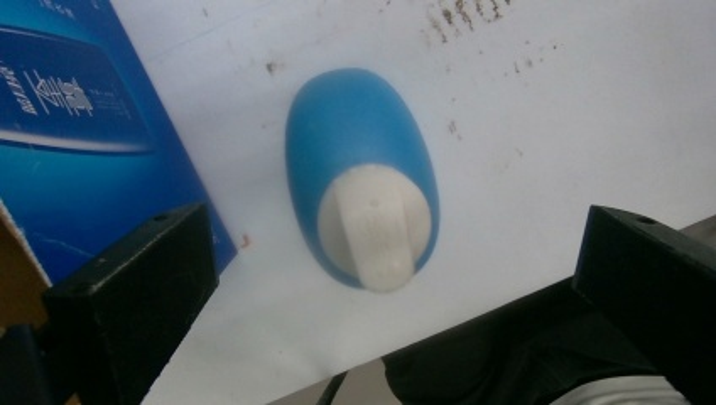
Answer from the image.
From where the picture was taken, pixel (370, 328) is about 0.321 m away.
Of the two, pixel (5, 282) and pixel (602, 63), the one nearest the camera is pixel (5, 282).
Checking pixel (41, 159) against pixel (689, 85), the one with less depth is pixel (41, 159).
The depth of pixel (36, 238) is 0.127 m.
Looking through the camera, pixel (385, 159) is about 0.110 m away.
